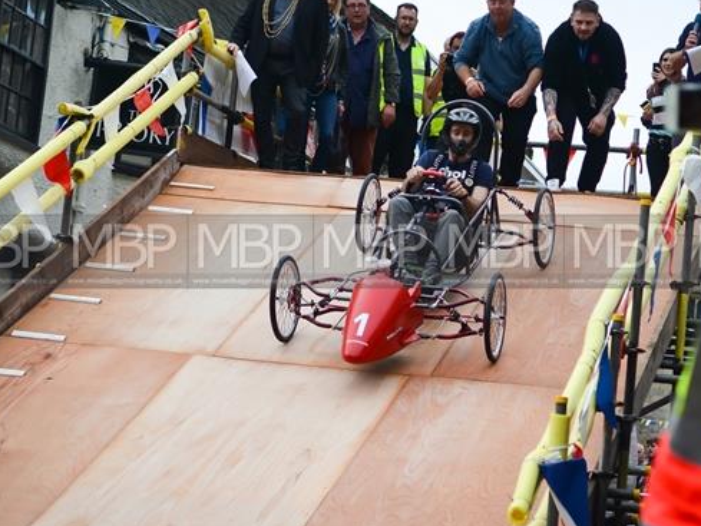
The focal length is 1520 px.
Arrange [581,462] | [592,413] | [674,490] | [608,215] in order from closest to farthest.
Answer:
[674,490]
[581,462]
[592,413]
[608,215]

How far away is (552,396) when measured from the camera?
9.35 metres

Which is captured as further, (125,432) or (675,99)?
(125,432)

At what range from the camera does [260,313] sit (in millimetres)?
10961

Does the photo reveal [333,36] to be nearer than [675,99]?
No

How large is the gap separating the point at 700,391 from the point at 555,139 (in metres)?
11.4

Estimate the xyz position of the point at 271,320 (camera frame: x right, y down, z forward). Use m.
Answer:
(-0.53, 0.38, 10.18)

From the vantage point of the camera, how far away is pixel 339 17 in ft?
50.0

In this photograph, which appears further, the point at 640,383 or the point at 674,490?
the point at 640,383

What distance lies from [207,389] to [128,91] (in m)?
3.75

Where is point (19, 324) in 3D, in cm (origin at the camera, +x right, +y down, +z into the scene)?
(-232, 43, 1072)

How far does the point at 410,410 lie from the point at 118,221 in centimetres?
416

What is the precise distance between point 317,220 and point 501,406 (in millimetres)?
3850

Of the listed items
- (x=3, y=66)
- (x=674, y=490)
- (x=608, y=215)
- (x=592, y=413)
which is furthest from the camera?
(x=3, y=66)

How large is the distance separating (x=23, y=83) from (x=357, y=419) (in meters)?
10.3

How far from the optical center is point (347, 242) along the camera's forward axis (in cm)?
1231

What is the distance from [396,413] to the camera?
30.2 ft

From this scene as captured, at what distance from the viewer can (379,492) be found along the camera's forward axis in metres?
8.19

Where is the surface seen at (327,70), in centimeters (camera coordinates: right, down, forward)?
(-22, -187, 1476)

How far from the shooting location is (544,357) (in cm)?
1002

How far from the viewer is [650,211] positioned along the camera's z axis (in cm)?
871

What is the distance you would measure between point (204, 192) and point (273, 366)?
12.2 ft

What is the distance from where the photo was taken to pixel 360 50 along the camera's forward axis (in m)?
15.2
